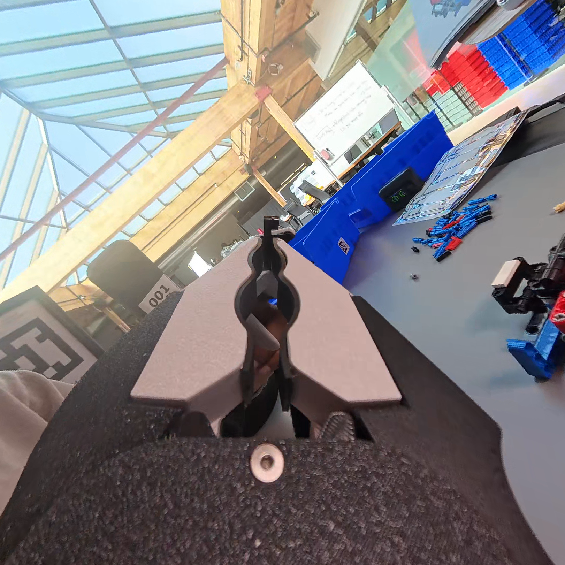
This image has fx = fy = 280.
depth of the surface at <473, 201>
Use metres. A rough figure will do. Return JSON. -> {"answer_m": 0.4}
How far are the surface at <15, 174> and the surface at <4, 292> from each other? Use metres. A rough figure will do. Return JSON. -> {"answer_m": 2.1}
Is the camera more than 8 meters away from the surface at <58, 97>? Return JSON. -> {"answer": false}
The surface at <391, 283> and the surface at <138, 188>: distance? Use metres. A rough figure will do. Return JSON. -> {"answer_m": 5.4}
Of the two, the surface at <464, 404> and the surface at <15, 174>, which is closest to the camera? Return JSON. -> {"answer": "surface at <464, 404>"}
depth of the surface at <4, 292>
Use metres. A rough figure will do. Return JSON. -> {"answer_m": 4.4}
What's farther from the viewpoint: the surface at <138, 188> or the surface at <391, 283>? Return JSON. -> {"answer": "surface at <138, 188>"}
